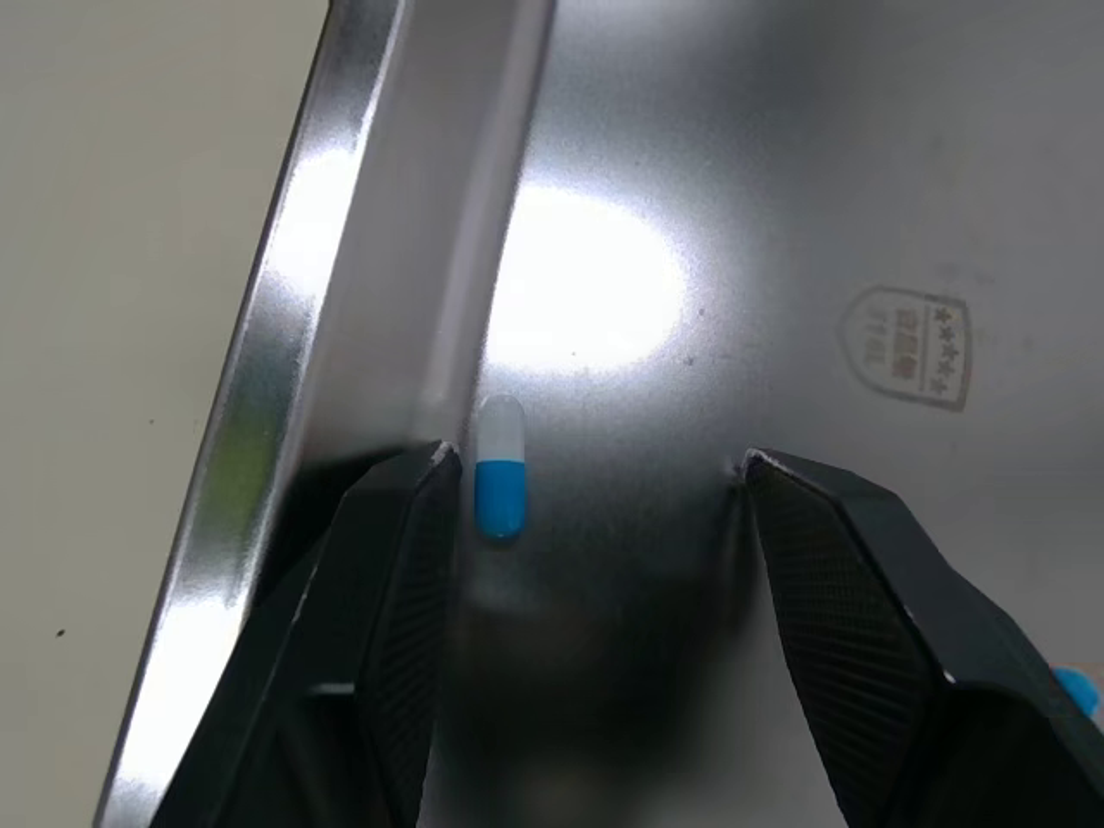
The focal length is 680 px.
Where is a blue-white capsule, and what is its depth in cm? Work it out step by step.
Location: (501, 426)
Edges: (500, 395), (500, 539)
Size in the image = 539 − 395 = 144 px
Physical size ≈ 2.3 cm
Depth = focal length × physical size ÷ size in the image = 680 × 2.3 ÷ 144 = 10.9 cm
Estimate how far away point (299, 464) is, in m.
0.080
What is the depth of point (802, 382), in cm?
11.5
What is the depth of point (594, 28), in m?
0.124
